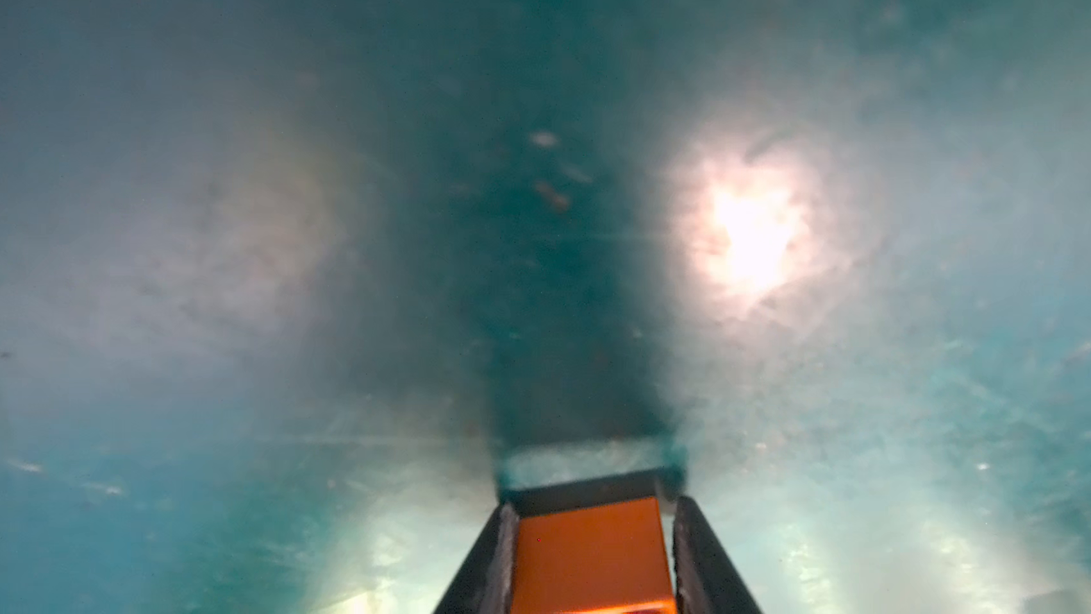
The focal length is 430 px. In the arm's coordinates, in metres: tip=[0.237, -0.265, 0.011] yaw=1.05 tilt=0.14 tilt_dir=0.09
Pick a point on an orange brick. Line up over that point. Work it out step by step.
Orange brick: at (590, 551)
Where the gripper would land: (596, 492)
Offset right in the image ≈ -0.001 m
Offset up in the image ≈ -0.005 m
Image right, in the arm's axes = (cos(yaw), sin(yaw)) = (cos(1.05), sin(1.05)) = (0.498, 0.867)
Image up, in the arm's axes = (-sin(yaw), cos(yaw)) = (-0.867, 0.498)
Move = offset right · image right + offset up · image up = -0.001 · (0.498, 0.867) + (-0.005) · (-0.867, 0.498) = (0.004, -0.003) m
Goal = tip + move = (0.237, -0.265) + (0.004, -0.003) = (0.241, -0.268) m
Distance to move = √(0.004² + (-0.003)²) = 0.005 m
Lined up before moving (within 0.02 m)? 0.005 < 0.02, so yes
